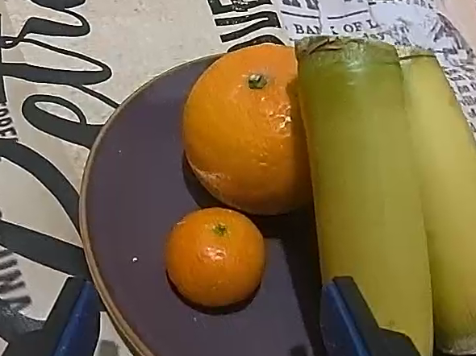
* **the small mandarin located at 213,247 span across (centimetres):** 3.3
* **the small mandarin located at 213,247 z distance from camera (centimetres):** 15.6
